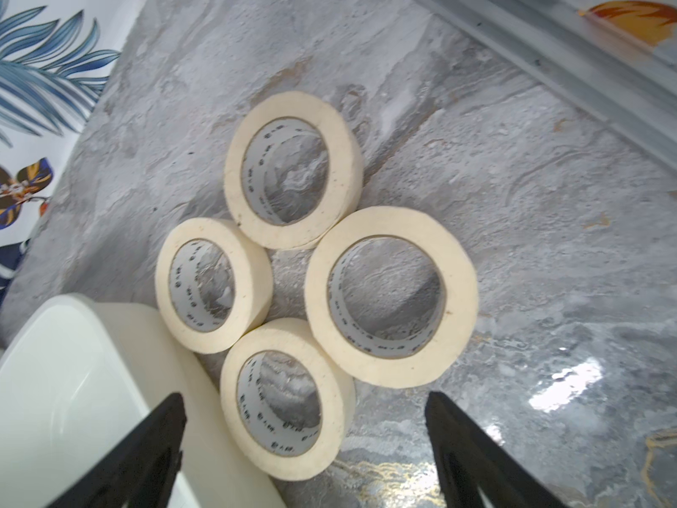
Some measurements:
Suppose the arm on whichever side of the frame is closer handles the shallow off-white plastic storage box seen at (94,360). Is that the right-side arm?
No

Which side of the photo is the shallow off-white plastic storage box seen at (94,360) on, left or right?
Left

